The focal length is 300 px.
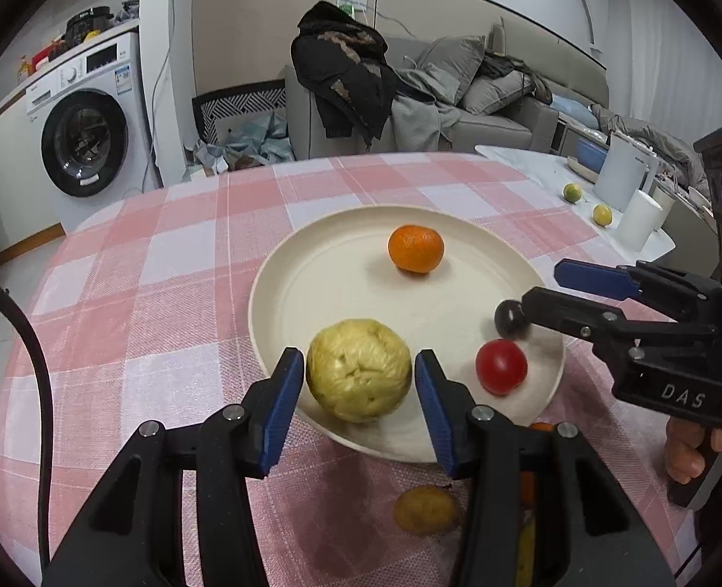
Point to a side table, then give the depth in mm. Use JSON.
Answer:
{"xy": [536, 170], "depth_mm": 695}

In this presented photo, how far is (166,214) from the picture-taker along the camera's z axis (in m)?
0.266

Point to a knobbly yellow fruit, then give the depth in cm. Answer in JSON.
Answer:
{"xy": [359, 384], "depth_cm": 10.0}

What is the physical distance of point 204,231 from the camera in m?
0.245

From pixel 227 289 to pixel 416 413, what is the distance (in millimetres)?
151

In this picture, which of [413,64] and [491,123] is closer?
[491,123]

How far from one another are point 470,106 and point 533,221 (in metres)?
1.277

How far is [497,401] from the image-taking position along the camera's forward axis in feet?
0.473

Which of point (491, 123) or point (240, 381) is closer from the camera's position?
point (240, 381)

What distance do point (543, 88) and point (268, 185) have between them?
1.579 metres

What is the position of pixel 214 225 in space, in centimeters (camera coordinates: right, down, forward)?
(-14.0, -6.4, 25.2)

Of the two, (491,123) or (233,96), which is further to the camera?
(233,96)

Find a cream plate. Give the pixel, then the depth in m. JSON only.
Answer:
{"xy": [272, 285], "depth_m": 0.177}

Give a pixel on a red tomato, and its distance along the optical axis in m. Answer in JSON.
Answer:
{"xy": [501, 367], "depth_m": 0.136}

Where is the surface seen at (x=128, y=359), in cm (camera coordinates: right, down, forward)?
(-15.3, 4.6, 14.8)

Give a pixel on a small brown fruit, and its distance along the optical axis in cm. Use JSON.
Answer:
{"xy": [426, 510], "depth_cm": 9.2}

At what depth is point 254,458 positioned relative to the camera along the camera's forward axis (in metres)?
0.062

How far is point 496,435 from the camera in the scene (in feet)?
0.212

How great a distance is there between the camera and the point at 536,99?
1122mm

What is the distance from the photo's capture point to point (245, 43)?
1.047 m

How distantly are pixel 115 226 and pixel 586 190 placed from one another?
42.54 inches

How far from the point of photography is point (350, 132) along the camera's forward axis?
89.0cm

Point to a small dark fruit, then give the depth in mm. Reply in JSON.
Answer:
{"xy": [510, 318], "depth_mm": 166}
